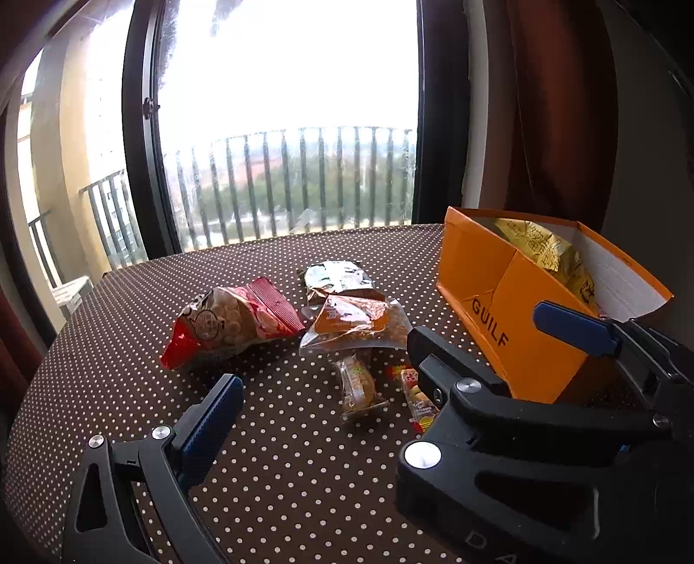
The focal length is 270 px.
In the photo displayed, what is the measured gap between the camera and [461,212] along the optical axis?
285 millimetres

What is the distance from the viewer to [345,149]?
1.986 ft

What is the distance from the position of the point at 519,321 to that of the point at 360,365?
0.140 meters

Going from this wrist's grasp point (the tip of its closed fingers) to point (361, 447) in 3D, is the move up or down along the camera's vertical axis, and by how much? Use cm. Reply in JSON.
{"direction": "down", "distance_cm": 7.2}

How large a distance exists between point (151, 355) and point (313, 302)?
0.201 m

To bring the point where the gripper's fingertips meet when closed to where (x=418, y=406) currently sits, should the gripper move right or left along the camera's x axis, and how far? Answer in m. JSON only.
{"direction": "right", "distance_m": 0.051}

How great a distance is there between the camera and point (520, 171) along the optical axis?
0.503 metres

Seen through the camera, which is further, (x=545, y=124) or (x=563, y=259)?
(x=545, y=124)

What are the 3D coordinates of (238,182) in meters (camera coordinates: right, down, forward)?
(-0.285, -0.304, 0.589)

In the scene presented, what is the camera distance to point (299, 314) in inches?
11.79

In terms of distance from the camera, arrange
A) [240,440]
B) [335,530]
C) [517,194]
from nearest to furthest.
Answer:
[335,530], [240,440], [517,194]

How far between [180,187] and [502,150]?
83.2 cm

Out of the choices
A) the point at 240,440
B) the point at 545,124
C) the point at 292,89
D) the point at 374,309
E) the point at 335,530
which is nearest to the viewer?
the point at 335,530

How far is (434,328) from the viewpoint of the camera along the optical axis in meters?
0.280

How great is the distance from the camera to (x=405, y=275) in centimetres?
37.2

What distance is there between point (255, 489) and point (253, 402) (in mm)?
77

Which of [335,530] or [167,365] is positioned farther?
[167,365]

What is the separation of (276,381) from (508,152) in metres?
0.716

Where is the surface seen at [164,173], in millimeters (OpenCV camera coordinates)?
(-470, -324, 495)

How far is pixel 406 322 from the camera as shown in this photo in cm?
25.7

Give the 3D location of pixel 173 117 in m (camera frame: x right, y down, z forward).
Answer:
(-0.437, -0.456, 0.428)

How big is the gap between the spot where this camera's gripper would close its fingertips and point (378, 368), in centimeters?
11.2

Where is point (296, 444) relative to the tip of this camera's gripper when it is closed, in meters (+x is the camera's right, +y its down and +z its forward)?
(-0.039, 0.071, 0.044)

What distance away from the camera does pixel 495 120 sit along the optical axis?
463 mm

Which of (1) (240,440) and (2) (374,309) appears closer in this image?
(1) (240,440)

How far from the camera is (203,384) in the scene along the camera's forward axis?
8.35 inches

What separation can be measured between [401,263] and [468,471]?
0.376 meters
